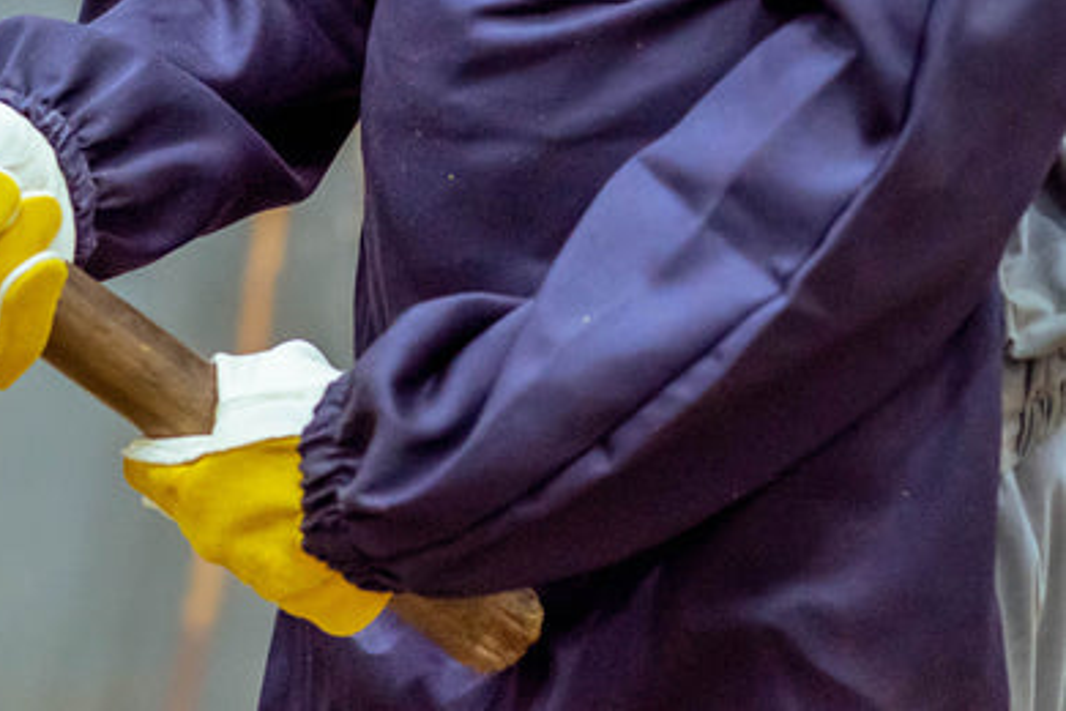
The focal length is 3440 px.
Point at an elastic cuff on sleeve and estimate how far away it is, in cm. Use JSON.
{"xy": [332, 490], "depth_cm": 153.9}
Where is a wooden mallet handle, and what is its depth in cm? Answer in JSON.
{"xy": [83, 334], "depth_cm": 159.3}
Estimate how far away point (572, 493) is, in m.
1.459
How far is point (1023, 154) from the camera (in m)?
1.445
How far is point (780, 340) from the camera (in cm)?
143.5
